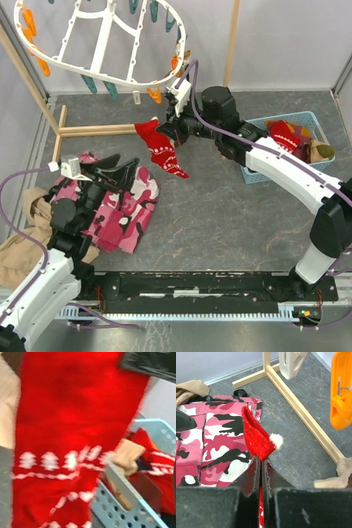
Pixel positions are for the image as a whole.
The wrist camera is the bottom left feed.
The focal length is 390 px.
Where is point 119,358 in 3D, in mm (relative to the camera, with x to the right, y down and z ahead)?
(18, -47, 224)

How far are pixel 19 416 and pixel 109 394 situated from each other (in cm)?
5.6

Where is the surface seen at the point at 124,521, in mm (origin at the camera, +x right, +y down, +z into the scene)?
(50, 113, 553)

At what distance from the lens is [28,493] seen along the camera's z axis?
265mm

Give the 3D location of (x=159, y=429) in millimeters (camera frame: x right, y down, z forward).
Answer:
(144, -22, 805)

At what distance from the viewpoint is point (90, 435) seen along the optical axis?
249mm

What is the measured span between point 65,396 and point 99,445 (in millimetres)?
45

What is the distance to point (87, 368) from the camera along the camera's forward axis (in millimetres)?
219

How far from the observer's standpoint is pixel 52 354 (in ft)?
0.687

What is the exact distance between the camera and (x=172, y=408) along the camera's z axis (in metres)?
1.006

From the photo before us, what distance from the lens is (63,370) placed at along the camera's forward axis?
21.6 centimetres

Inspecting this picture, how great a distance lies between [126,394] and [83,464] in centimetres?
5.5

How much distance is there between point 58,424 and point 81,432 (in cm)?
1.6

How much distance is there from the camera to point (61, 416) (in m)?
0.236

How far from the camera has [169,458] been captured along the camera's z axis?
653 millimetres

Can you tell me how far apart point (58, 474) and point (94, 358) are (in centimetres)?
8.3

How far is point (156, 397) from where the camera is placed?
41.01 inches

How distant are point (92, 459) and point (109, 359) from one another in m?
0.071
